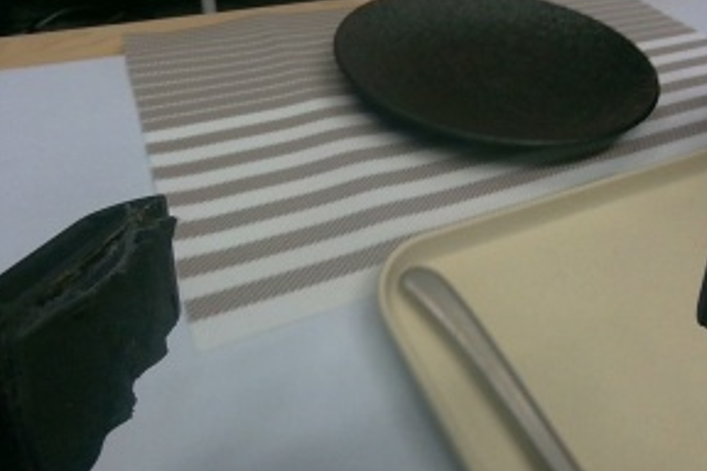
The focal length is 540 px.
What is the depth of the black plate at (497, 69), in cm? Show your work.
Physical size ≈ 20.3 cm
Edge pixels: (334, 47), (658, 88)
Size in pixels = sqrt((658 - 334)^2 + (88 - 47)^2) = 327 px
Distance = focal length * physical size / size in pixels = 540 * 20.3 / 327 = 33.5 cm
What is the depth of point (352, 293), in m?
0.224
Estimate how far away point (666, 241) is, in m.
0.255
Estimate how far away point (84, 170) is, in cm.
26.8
